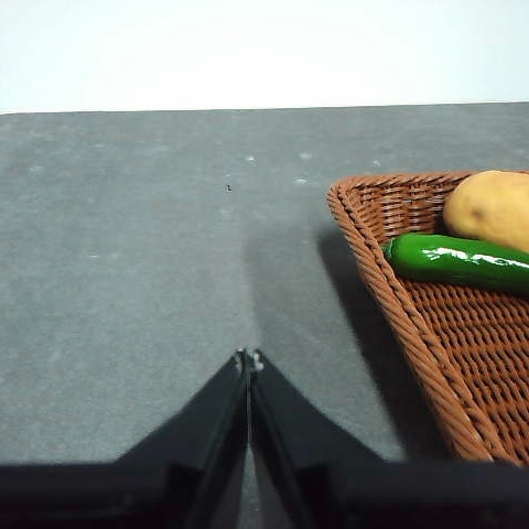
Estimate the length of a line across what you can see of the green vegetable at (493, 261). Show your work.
Real size: about 2.8 cm
Edges: (487, 288), (497, 245)
Apparent size = sqrt((497 - 487)^2 + (288 - 245)^2) = 44 px
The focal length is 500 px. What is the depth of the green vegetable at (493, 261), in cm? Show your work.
Depth = focal length * real size / apparent size = 500 * 2.8 / 44 = 31.8 cm
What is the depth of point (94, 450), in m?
0.25
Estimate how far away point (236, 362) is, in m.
0.12
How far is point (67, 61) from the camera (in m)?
0.67
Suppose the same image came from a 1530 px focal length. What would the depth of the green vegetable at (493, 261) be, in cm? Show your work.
Depth = focal length * real size / apparent size = 1530 * 2.8 / 44 = 97.4 cm
